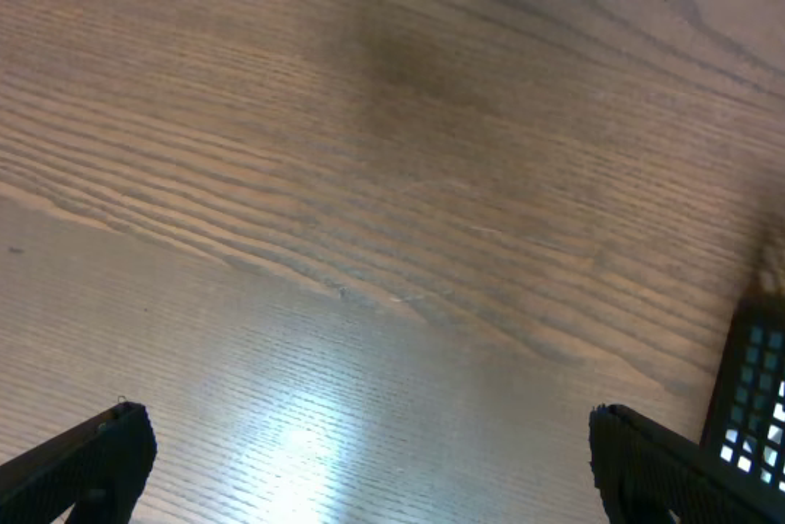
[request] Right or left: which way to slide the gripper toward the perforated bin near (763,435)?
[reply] right
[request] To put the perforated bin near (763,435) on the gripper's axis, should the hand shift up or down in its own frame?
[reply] down
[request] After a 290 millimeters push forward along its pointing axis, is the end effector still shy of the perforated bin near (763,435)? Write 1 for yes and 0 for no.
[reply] 0
